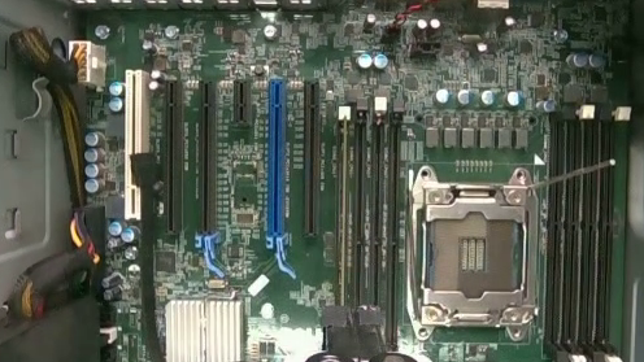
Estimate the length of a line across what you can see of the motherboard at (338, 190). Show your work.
Physical size ≈ 31.5 cm
Endpoints: (87, 191), (625, 189)
Apparent size = √((625 − 87)² + (191 − 189)²) = 538 px
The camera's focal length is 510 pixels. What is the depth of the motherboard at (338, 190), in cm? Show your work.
Distance = focal length × physical size ÷ apparent size = 510 × 31.5 ÷ 538 = 29.9 cm
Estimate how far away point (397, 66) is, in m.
0.30
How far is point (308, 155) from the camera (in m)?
0.29
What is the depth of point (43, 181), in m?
0.27
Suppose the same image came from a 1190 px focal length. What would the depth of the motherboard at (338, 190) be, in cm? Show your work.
Distance = focal length × physical size ÷ apparent size = 1190 × 31.5 ÷ 538 = 69.7 cm
